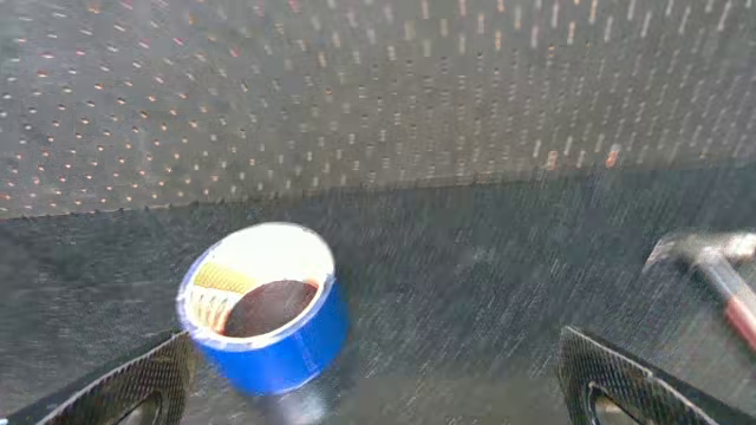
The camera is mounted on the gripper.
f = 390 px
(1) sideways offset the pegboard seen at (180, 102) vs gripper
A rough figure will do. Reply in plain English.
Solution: About 19 cm left, I think.
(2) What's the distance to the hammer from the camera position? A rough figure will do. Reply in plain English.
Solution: Roughly 32 cm.
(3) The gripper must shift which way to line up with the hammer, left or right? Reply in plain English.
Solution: Right, as far as I can tell.
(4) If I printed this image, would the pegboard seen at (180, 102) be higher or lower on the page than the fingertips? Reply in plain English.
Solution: In the image, the pegboard seen at (180, 102) appears higher than the fingertips.
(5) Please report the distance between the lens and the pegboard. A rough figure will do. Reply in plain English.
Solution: Looks like 33 cm.
